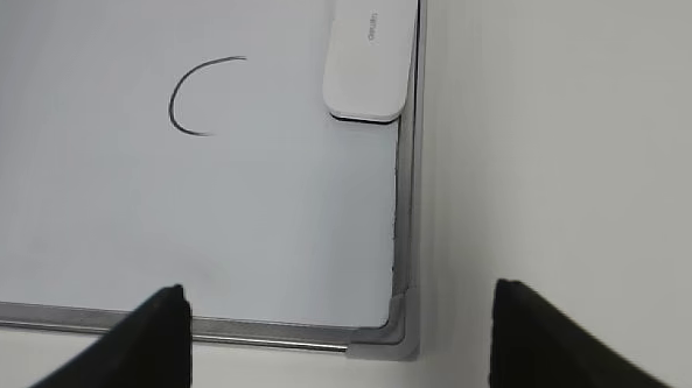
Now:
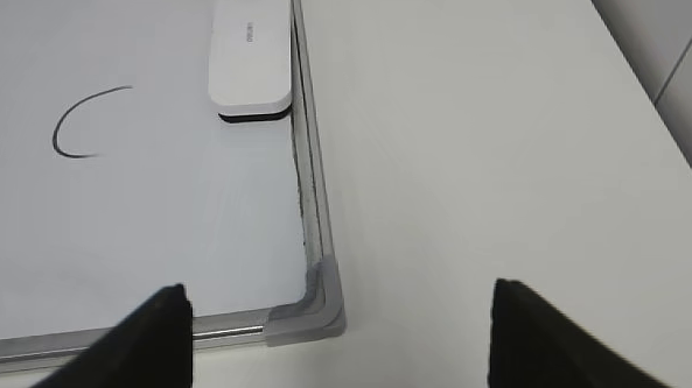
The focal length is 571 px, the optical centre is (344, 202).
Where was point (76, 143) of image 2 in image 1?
[191, 119]
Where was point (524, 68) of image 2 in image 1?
[650, 99]
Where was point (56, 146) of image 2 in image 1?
[172, 117]
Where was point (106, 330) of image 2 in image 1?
[213, 319]
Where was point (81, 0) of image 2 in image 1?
out of view
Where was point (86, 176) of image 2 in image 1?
[201, 156]
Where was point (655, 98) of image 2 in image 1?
out of view
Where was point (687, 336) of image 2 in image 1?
out of view
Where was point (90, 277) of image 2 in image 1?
[201, 264]
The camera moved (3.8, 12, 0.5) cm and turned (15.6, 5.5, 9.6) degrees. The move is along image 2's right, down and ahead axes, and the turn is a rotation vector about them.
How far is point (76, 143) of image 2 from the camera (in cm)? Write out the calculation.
Same point in image 1: (191, 119)
Lens distortion: small
Corrected for the turn = (191, 119) rotated by (-15.6, -5.5, -9.6) degrees = (131, 307)
Shift in y = 307 - 143 = 164 px
Pixels from centre = 307 - 202 = 105 px
Depth = (focal length * move down - pixels from centre * move ahead) / shift = (571 * 12 - 105 * 0.5) / 164 = (6852 - 52.5) / 164 = 6799.5 / 164 = 41.5 cm
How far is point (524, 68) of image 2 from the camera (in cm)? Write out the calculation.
Same point in image 1: (650, 99)
Lens distortion: small
Corrected for the turn = (650, 99) rotated by (-15.6, -5.5, -9.6) degrees = (570, 214)
Shift in y = 214 - 68 = 146 px
Pixels from centre = 214 - 202 = 12 px
Depth = (focal length * move down - pixels from centre * move ahead) / shift = (571 * 12 - 12 * 0.5) / 146 = (6852 - 6) / 146 = 6846 / 146 = 46.9 cm
